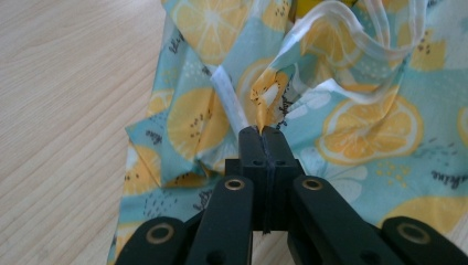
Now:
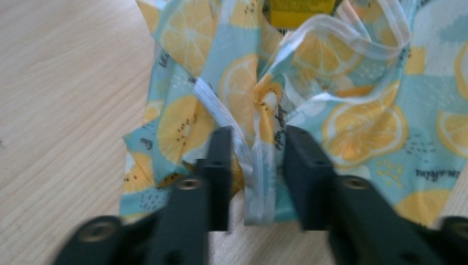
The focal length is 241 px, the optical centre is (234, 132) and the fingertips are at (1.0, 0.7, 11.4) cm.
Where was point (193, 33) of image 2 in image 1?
[216, 18]
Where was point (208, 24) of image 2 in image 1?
[234, 13]
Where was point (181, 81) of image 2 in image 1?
[194, 70]
